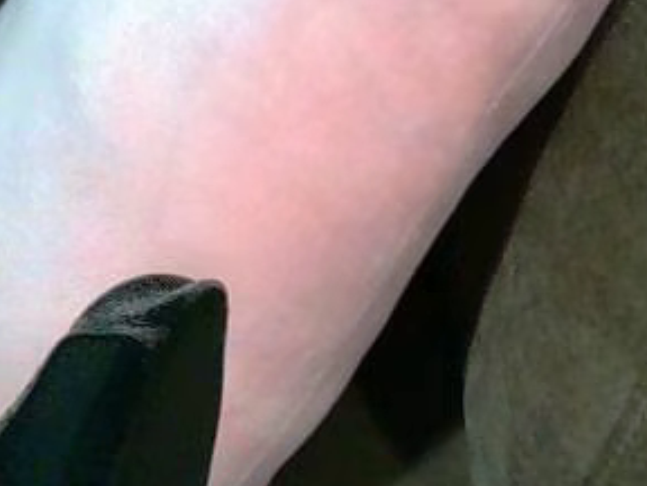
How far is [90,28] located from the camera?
1.083 feet

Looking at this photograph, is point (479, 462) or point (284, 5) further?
point (479, 462)

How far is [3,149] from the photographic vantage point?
33.7cm

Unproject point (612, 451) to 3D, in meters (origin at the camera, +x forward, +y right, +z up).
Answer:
(0.293, 0.094, -0.068)

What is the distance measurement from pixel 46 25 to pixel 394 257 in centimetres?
15.9

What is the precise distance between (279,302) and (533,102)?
0.109 meters

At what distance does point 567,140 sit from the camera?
31.0 centimetres

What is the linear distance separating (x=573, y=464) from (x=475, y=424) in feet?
0.201

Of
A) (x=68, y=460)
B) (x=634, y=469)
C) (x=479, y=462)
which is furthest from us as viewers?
(x=479, y=462)

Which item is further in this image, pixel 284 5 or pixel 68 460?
pixel 284 5

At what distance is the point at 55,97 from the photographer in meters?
0.328

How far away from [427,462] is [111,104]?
0.231 meters

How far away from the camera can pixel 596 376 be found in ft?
0.966

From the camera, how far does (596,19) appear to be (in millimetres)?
295

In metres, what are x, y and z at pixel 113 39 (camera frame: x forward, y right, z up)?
(0.320, -0.072, 0.070)

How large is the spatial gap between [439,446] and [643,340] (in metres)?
0.180

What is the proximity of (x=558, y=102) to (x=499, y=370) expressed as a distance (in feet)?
0.330

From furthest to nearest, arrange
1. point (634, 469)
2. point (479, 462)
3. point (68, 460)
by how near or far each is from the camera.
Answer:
point (479, 462) > point (634, 469) > point (68, 460)

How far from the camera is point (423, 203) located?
0.985 ft

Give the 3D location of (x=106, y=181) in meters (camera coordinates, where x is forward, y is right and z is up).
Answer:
(0.305, -0.070, 0.020)

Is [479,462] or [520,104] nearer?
[520,104]

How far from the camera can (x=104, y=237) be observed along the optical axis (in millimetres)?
301

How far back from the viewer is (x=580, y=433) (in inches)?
11.91
